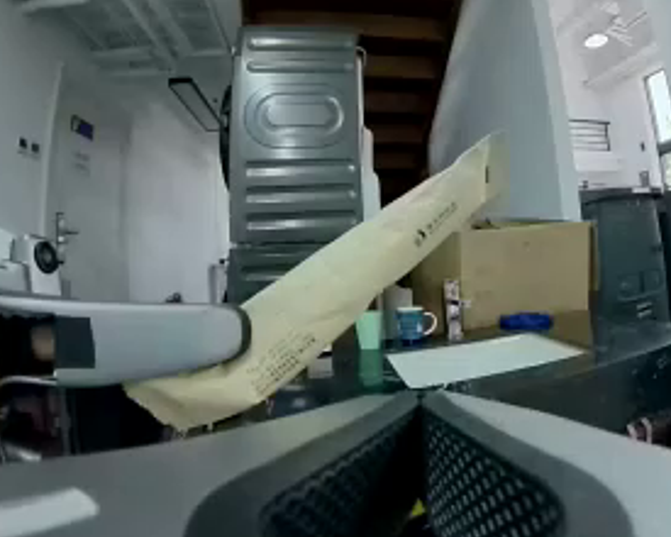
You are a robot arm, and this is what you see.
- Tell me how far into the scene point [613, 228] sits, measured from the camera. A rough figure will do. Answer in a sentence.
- Point [613, 228] appears at a camera distance of 4 ft.
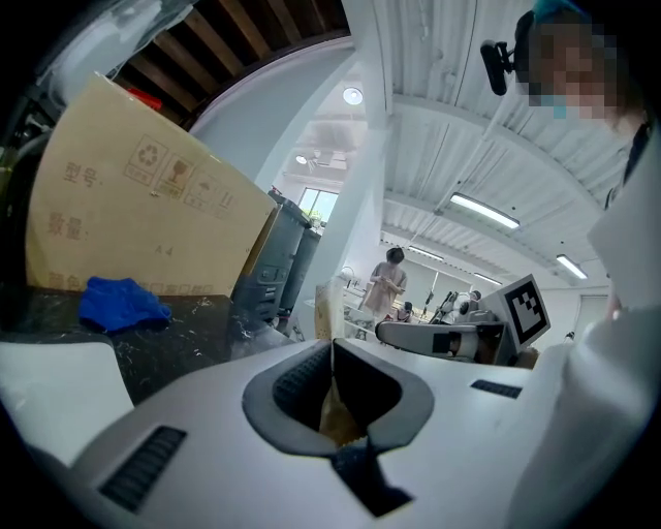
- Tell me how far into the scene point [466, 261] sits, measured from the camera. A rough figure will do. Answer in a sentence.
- Point [466, 261] appears at a camera distance of 11 ft.
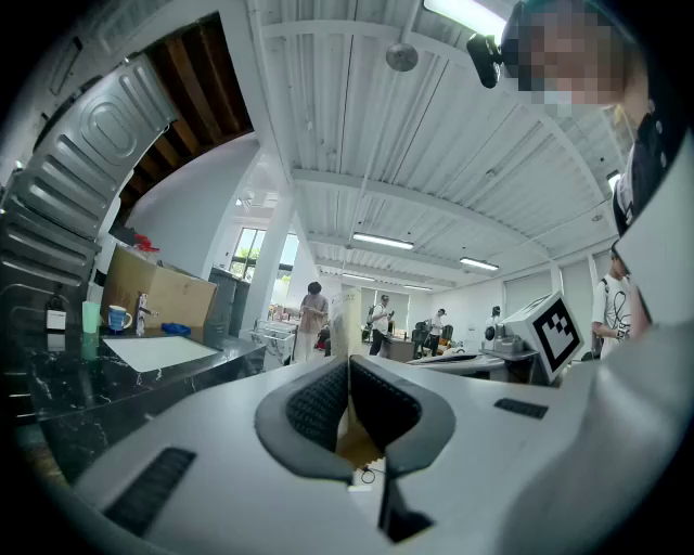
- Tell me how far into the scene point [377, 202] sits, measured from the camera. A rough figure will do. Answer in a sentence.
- Point [377, 202] appears at a camera distance of 8 ft.
